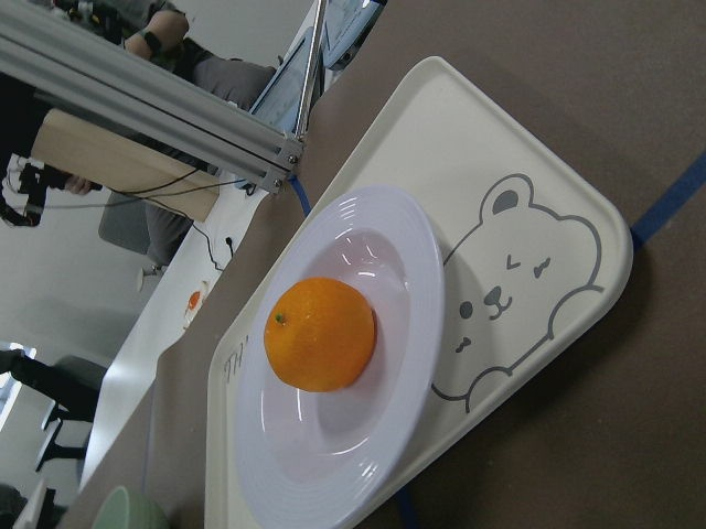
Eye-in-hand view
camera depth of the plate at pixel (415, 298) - 282 millimetres.
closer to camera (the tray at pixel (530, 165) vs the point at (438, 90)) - The tray at pixel (530, 165).
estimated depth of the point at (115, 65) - 470 millimetres.
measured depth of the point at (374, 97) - 466 millimetres.
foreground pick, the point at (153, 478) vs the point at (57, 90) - The point at (57, 90).
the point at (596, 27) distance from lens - 272 millimetres.
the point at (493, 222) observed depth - 282 millimetres.
